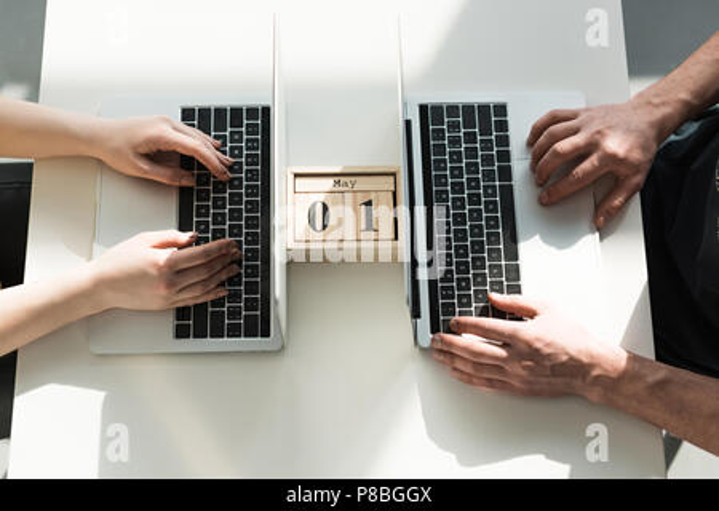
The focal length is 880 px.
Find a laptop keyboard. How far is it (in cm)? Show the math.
Location: (230, 221)
Edges: (230, 337), (232, 107)
Size in the image = sqrt((232 - 230)**2 + (337 - 107)**2) = 230 px
True size ~ 26.7 cm
Depth = focal length * true size / size in the image = 880 * 26.7 / 230 = 102.2 cm
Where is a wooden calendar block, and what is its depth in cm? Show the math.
Location: (344, 184)
Edges: (294, 184), (393, 182)
Size in the image = sqrt((393 - 294)**2 + (184 - 182)**2) = 99 px
True size ~ 11.6 cm
Depth = focal length * true size / size in the image = 880 * 11.6 / 99 = 103.1 cm
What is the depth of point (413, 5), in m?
1.12
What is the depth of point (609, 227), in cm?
105.2
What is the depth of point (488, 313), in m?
1.01
